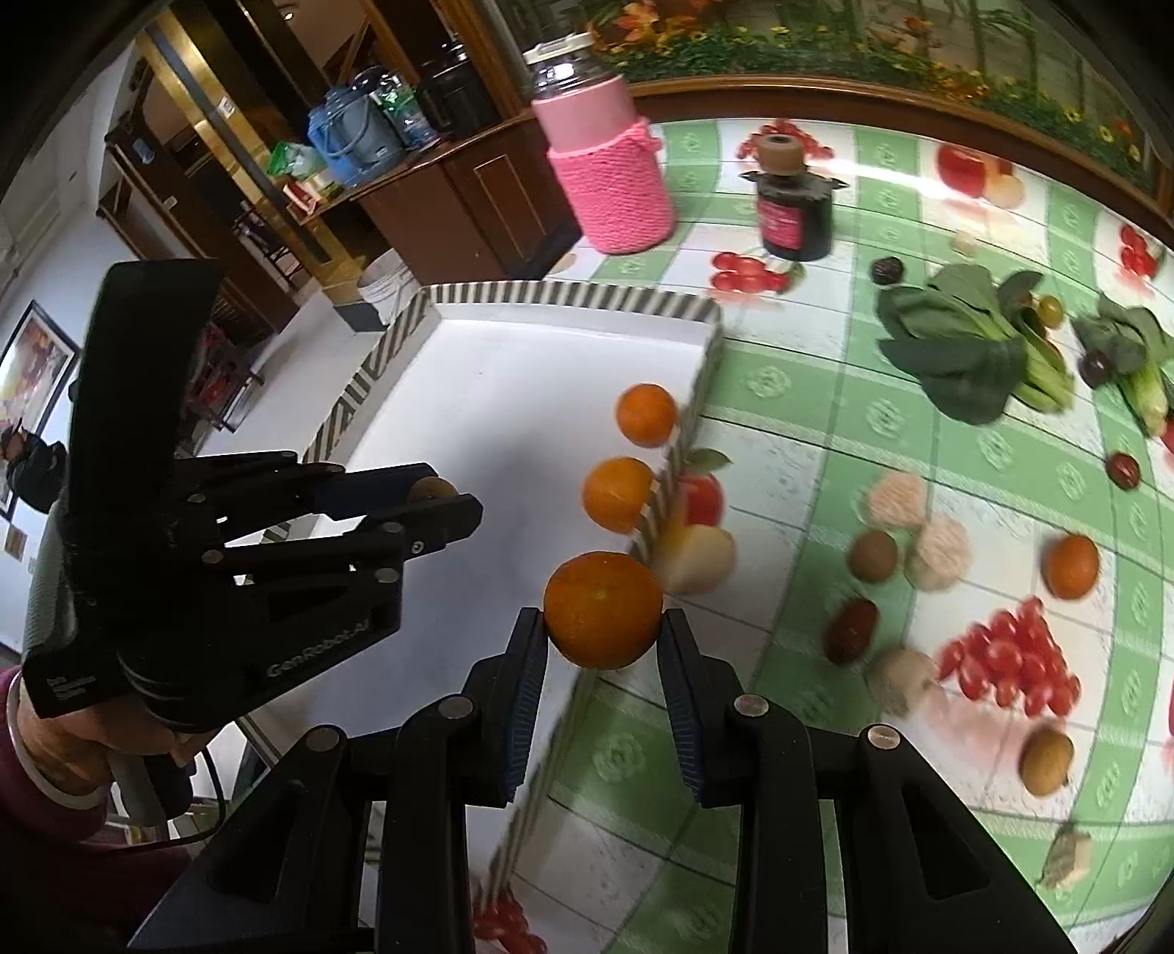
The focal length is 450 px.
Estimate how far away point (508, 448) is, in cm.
25.1
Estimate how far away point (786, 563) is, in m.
0.185
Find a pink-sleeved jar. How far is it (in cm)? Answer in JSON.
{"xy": [610, 177], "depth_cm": 25.6}
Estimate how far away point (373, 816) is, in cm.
14.3
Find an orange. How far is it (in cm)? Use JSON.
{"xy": [604, 611], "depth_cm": 10.8}
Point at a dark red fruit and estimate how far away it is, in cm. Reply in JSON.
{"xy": [852, 630], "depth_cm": 15.1}
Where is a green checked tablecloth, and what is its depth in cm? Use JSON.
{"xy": [808, 412], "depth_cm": 21.3}
